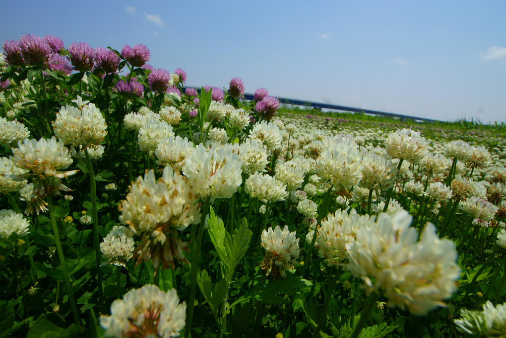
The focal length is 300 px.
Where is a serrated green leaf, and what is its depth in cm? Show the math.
Pixel: (237, 244)
Opposite edges: (228, 280), (245, 218)
Size in pixels = √((245 − 228)² + (280 − 218)²) = 64 px
Physical size ≈ 2.6 cm
Depth = focal length × physical size / size in pixels = 300 × 2.6 / 64 = 12.2 cm
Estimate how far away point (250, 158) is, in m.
0.167
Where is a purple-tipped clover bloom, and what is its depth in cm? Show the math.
Pixel: (34, 49)
Opposite edges: (21, 36), (47, 63)
Size in pixels = √((47 − 21)² + (63 − 36)²) = 37 px
Physical size ≈ 2.6 cm
Depth = focal length × physical size / size in pixels = 300 × 2.6 / 37 = 21.1 cm
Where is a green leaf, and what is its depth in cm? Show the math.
Pixel: (218, 235)
Opposite edges: (211, 207), (225, 265)
Size in pixels = √((225 − 211)² + (265 − 207)²) = 60 px
Physical size ≈ 2.6 cm
Depth = focal length × physical size / size in pixels = 300 × 2.6 / 60 = 13.0 cm
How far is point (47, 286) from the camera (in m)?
0.155
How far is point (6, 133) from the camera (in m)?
0.168
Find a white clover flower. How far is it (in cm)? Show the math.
Pixel: (404, 263)
Opposite edges: (355, 234), (455, 290)
Size in pixels = √((455 − 355)² + (290 − 234)²) = 115 px
Physical size ≈ 2.7 cm
Depth = focal length × physical size / size in pixels = 300 × 2.7 / 115 = 7.0 cm
